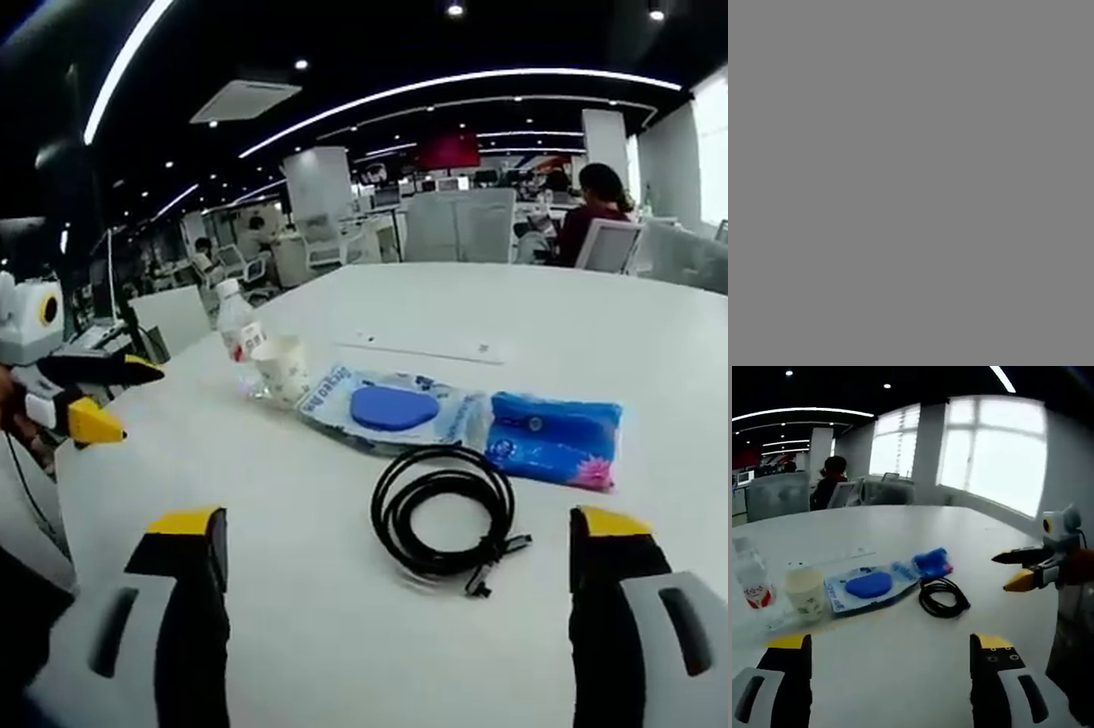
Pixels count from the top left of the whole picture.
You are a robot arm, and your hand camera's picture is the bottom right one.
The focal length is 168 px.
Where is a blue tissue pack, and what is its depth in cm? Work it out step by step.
Position in the image: (931, 563)
Opposite edges: (928, 552), (937, 577)
Size in the image = sqrt((937 - 928)^2 + (577 - 552)^2) = 27 px
Actual size: about 7.3 cm
Depth = focal length * actual size / size in the image = 168 * 7.3 / 27 = 45.4 cm
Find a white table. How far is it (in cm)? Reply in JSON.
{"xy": [889, 673], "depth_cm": 20.3}
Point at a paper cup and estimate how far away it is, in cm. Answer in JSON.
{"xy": [805, 592], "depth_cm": 22.5}
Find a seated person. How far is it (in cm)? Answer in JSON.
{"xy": [830, 480], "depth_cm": 152.0}
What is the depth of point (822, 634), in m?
0.24
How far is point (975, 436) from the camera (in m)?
1.93
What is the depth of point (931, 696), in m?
0.17
